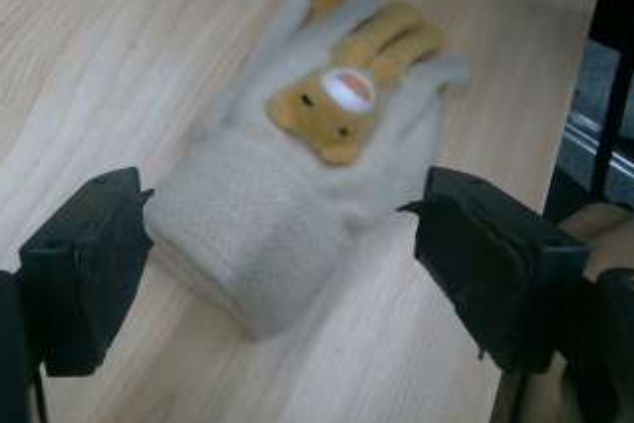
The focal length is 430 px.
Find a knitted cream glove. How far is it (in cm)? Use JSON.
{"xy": [259, 211], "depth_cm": 15.8}
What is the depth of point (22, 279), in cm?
7.1
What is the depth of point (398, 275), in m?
0.205
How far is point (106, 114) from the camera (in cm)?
20.9
